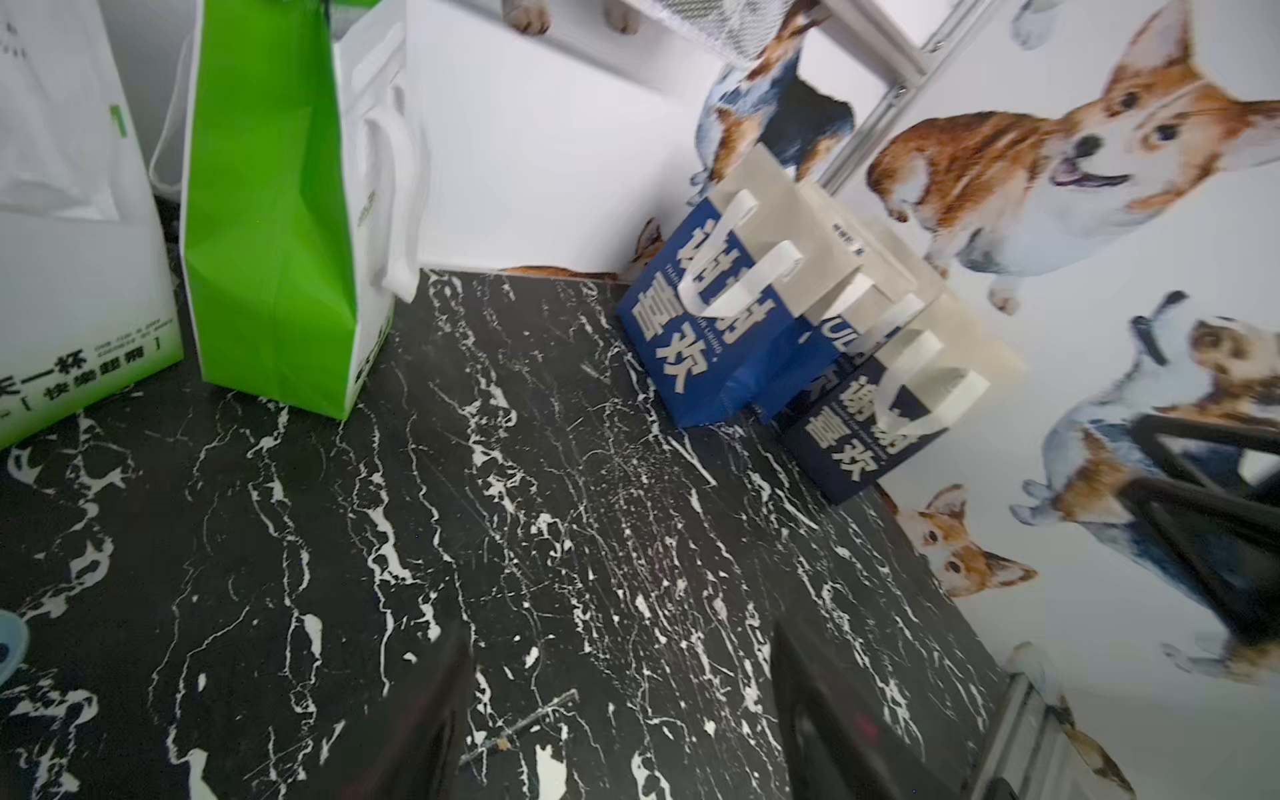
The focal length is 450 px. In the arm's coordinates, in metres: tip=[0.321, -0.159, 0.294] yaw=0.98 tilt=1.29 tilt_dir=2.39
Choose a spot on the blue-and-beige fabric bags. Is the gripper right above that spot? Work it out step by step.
Blue-and-beige fabric bags: pixel (719, 346)
Going straight down, the gripper lands at: (404, 783)
Error right in the image ~ 0.205 m
Error up in the image ~ 0.368 m
Image right, in the arm's axes = (cos(yaw), sin(yaw)) = (cos(0.98), sin(0.98)) = (0.557, 0.830)
Image up, in the arm's axes = (-sin(yaw), cos(yaw)) = (-0.830, 0.557)
Move = error right * image right + error up * image up = 0.205 * (0.557, 0.830) + 0.368 * (-0.830, 0.557) = (-0.191, 0.375) m
Goal = tip + move = (0.321, -0.159) + (-0.191, 0.375) = (0.130, 0.216) m
Length of the move = sqrt((-0.191)**2 + 0.375**2) = 0.421 m
Lined up (within 0.02 m)? 0.421 >= 0.02, so no
